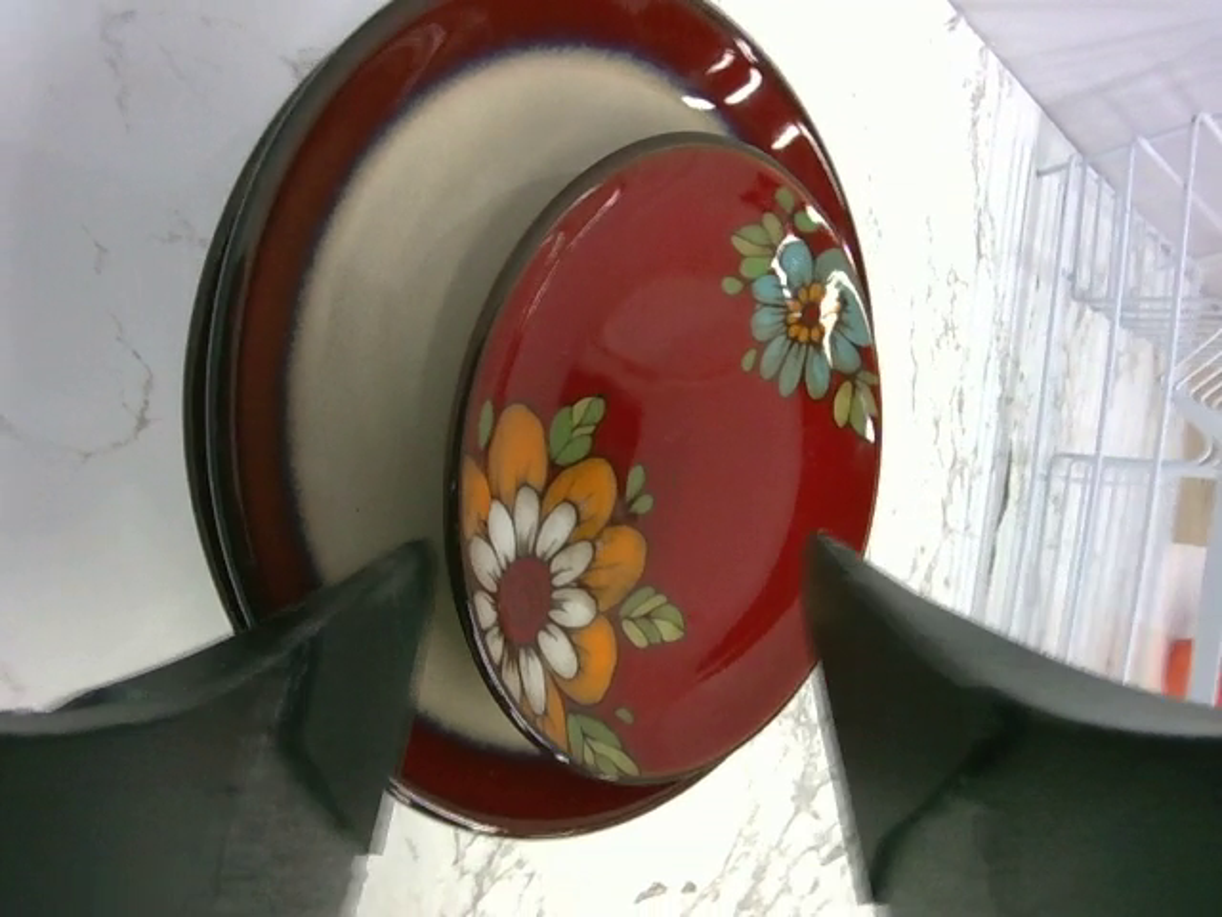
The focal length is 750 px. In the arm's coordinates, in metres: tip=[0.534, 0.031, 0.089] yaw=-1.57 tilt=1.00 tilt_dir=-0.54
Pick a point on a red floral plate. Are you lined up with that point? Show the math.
Red floral plate: at (669, 411)
Where the gripper would land if lowered vertically: (550, 539)
Offset right in the picture ≈ 0.037 m
Offset up in the picture ≈ 0.028 m
Picture right, in the arm's axes = (cos(yaw), sin(yaw)) = (cos(-1.57), sin(-1.57)) = (0.001, -1.000)
Picture up, in the arm's axes = (-sin(yaw), cos(yaw)) = (1.000, 0.001)
Move = offset right * picture right + offset up * picture up = 0.037 * (0.001, -1.000) + 0.028 * (1.000, 0.001) = (0.028, -0.037) m
Target = tip + move = (0.534, 0.031) + (0.028, -0.037) = (0.562, -0.006) m
Length of the move = sqrt(0.028^2 + (-0.037)^2) = 0.046 m
Lined up (within 0.02 m)? 0.046 >= 0.02, so no
